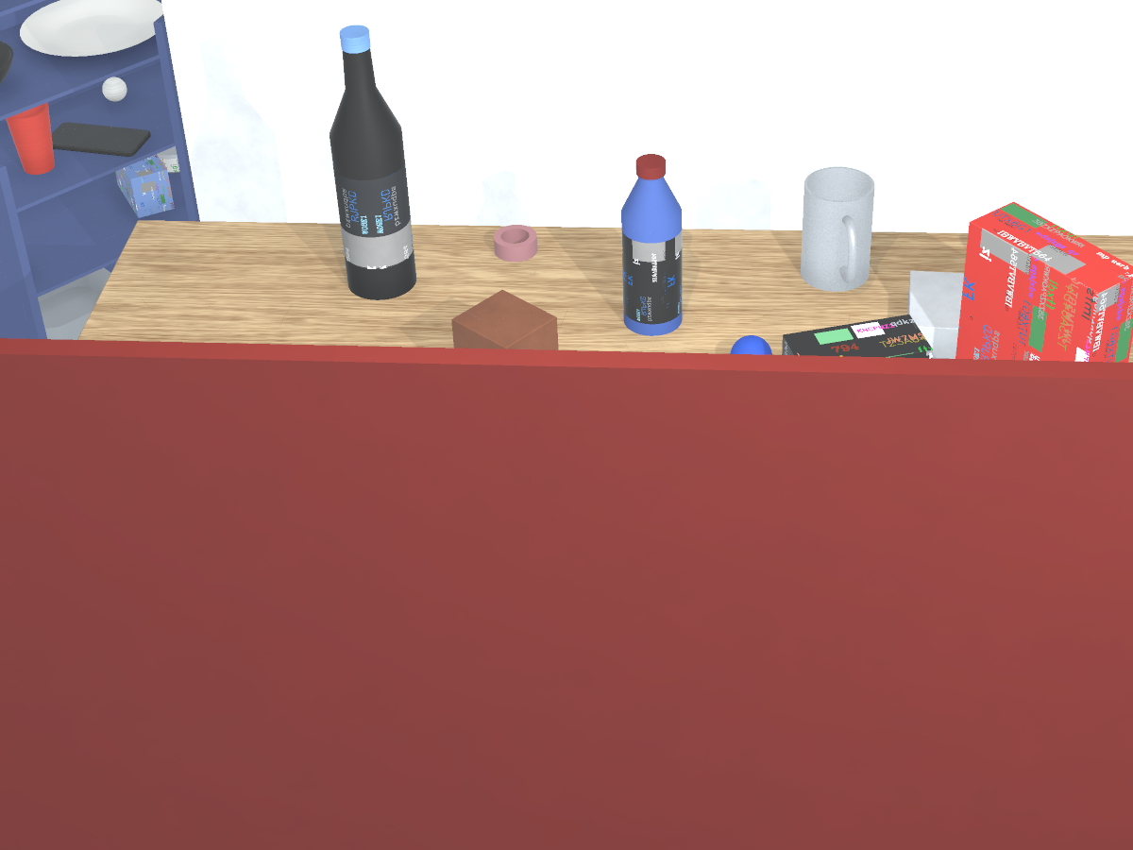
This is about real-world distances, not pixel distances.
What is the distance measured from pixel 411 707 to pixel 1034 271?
693mm

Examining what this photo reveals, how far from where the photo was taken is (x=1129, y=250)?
2.15m

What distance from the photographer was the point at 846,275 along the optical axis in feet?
6.76

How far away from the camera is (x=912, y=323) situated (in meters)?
1.92

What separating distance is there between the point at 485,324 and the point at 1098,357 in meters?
0.59

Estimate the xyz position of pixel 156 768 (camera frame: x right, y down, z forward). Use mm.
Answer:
(-353, 296, 1680)

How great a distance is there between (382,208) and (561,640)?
68.0 cm

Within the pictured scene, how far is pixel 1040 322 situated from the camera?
180.3 centimetres

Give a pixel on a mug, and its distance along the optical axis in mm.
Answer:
(837, 229), 2060 mm

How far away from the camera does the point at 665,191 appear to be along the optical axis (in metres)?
1.97

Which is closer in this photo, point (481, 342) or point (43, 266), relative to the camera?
point (481, 342)

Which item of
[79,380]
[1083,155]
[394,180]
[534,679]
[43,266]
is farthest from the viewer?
[43,266]

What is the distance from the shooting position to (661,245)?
198.7 cm

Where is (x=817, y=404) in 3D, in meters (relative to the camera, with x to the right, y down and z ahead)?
(0.178, -0.014, 1.382)

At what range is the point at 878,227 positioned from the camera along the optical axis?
248.9 centimetres

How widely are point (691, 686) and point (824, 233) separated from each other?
0.68m

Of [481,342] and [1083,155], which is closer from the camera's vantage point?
[481,342]

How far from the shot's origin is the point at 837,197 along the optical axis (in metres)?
2.12
